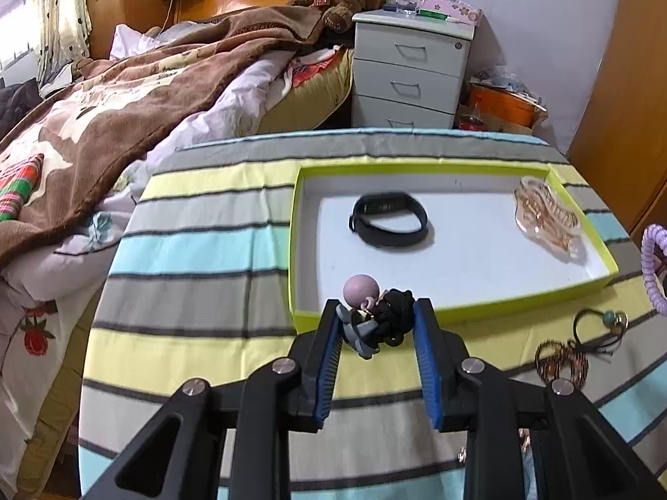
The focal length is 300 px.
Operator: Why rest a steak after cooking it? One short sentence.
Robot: Resting helps the meat keep its juices when it is cut.
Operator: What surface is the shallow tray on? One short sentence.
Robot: It is on a table covered with a striped cloth.
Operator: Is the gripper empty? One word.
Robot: No
Operator: Which is closer to where the photo was taken from, the grey nightstand @ x=410, y=63 or the black wristband @ x=388, y=219? Use a full sentence.
Robot: The nearer to the camera, of the grey nightstand @ x=410, y=63 and the black wristband @ x=388, y=219, is the black wristband.
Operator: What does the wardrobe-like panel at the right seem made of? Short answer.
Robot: Brown wood
Operator: The pink ball @ x=362, y=288 less wide than 30mm? Reply YES or NO.
Robot: YES
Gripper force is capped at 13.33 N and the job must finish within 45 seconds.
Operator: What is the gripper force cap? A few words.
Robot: 13.33 N
